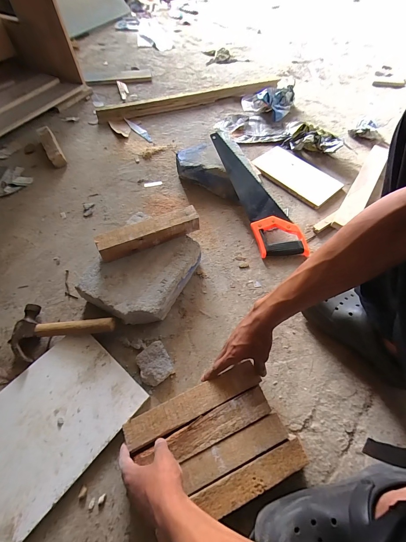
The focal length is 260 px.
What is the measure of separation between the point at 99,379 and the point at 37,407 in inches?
4.51

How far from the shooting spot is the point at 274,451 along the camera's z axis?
16.48 inches

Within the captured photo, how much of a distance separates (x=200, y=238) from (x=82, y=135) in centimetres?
65.6

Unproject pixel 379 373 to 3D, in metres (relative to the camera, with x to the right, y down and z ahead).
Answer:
(0.355, 0.207, 0.517)

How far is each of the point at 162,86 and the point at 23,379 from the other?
4.165 ft

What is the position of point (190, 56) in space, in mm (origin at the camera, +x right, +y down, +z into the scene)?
(-66, -1136, 1359)

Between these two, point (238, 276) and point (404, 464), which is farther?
point (238, 276)

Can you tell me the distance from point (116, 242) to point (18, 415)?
1.209ft

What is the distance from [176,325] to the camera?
0.578 m

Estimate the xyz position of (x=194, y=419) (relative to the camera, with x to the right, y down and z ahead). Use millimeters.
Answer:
(-15, 255, 442)

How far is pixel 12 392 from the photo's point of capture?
1.599 ft

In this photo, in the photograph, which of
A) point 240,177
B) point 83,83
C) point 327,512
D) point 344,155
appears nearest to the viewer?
point 327,512

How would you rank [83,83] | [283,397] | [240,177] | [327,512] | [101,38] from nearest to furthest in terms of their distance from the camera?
[327,512]
[283,397]
[240,177]
[83,83]
[101,38]

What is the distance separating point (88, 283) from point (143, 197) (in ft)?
1.155

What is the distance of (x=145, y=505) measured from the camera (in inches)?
12.53

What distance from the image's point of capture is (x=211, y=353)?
548 millimetres

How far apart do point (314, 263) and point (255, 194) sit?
410mm

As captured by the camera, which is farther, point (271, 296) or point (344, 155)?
point (344, 155)

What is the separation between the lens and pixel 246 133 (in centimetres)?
98.1

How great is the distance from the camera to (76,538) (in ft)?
1.297

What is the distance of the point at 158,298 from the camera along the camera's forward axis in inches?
21.18

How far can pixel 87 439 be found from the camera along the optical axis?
452 mm

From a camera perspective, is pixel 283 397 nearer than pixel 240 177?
Yes
